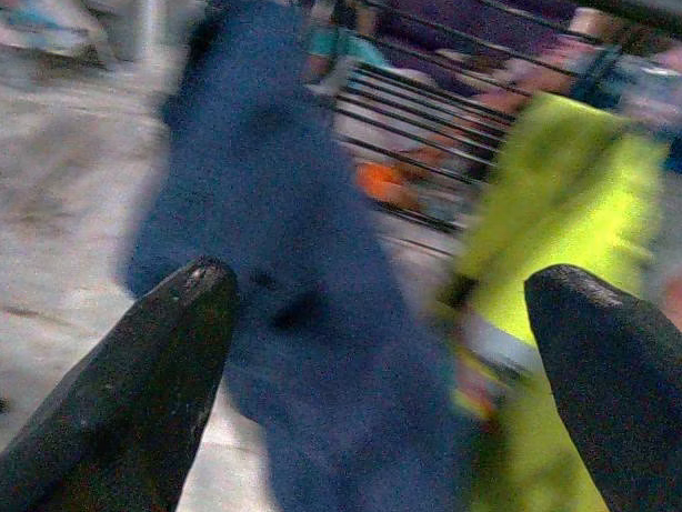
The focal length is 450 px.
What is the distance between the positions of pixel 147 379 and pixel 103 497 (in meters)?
0.015

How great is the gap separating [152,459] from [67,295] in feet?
3.532

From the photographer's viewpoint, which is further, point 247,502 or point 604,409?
point 247,502

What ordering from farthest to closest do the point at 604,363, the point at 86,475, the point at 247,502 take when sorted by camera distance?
the point at 247,502, the point at 604,363, the point at 86,475

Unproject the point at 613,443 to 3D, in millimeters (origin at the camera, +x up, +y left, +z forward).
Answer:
(-31, -45, 73)

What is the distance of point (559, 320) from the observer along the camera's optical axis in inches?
3.46

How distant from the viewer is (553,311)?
90 mm

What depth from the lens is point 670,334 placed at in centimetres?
7.0

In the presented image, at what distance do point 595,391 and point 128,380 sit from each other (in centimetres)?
7.5

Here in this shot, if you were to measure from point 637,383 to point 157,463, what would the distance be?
0.239 ft

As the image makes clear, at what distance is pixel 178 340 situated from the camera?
0.233 feet

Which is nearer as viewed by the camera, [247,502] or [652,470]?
[652,470]

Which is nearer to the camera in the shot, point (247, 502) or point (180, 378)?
point (180, 378)

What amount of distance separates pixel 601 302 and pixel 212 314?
0.071 meters

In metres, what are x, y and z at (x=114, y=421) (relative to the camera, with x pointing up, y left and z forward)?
(-0.021, 0.029, 0.057)

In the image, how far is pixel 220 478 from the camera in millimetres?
775

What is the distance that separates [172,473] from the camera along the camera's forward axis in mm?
73

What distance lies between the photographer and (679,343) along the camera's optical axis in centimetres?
6.8

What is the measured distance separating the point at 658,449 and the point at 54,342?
1.046 m

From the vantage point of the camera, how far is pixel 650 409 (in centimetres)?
6.5

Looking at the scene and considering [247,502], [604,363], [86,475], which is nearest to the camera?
[86,475]

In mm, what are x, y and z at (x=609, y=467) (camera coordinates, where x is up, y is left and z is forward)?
(-35, -45, 74)

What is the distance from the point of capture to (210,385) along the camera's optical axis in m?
0.089
